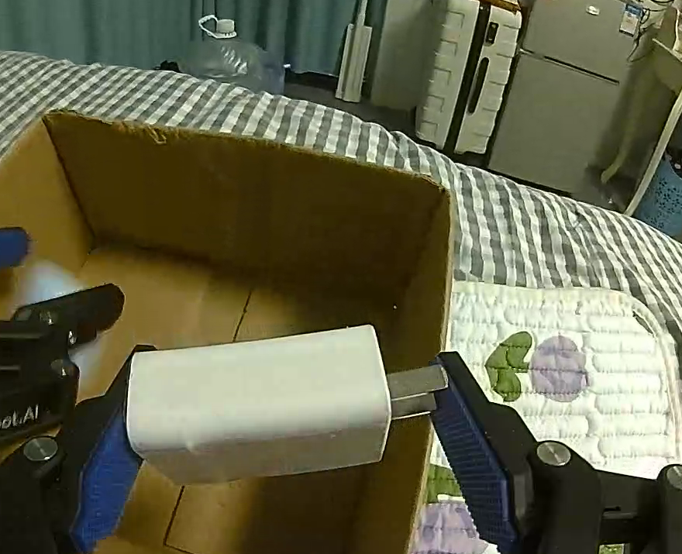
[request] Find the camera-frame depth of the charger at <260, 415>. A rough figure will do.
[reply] Estimated at 0.09 meters.
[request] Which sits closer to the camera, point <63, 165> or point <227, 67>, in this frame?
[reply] Point <63, 165> is nearer the lens.
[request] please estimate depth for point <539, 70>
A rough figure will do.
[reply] I'd estimate 1.44 meters.
